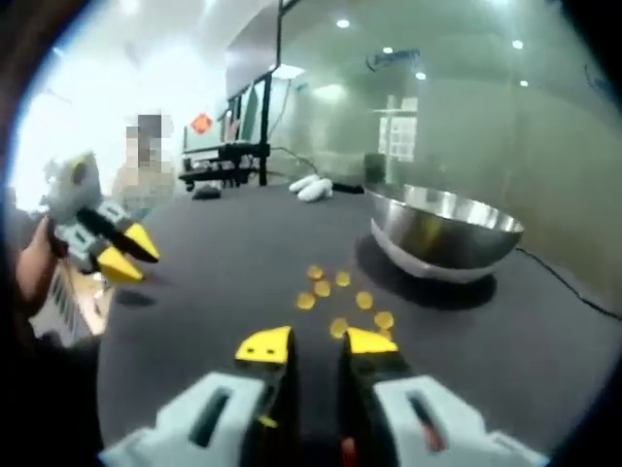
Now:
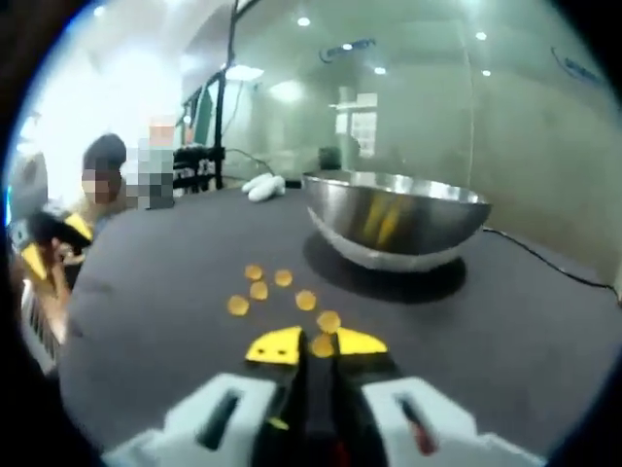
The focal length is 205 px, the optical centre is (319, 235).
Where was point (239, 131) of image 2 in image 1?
[284, 130]
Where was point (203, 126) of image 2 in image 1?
[249, 124]
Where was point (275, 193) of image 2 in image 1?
[324, 194]
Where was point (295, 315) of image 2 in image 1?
[355, 313]
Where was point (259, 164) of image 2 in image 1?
[301, 162]
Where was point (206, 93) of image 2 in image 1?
[253, 92]
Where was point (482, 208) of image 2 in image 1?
[515, 235]
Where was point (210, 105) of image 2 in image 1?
[256, 103]
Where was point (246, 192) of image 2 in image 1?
[294, 191]
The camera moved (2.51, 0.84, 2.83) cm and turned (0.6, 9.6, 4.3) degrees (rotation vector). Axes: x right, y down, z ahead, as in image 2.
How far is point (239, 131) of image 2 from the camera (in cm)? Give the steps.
Same point in image 1: (284, 130)
Lens distortion: too large to triangulate
Depth ≈ 116.4 cm
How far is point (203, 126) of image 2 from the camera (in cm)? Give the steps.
Same point in image 1: (249, 124)
Lens distortion: too large to triangulate
Depth ≈ 69.3 cm
